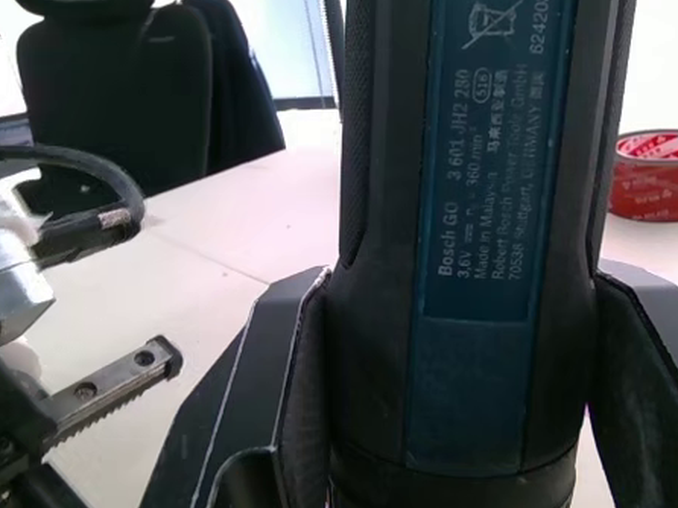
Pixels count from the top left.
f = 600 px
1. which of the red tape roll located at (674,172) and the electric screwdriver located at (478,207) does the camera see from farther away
the red tape roll
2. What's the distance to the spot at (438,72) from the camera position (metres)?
0.065 m
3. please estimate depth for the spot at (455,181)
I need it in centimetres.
6.7 cm
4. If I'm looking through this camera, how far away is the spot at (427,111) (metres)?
0.066 m
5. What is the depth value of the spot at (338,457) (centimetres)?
8.4 cm
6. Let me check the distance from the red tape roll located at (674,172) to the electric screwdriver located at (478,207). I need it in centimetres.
43.4 cm
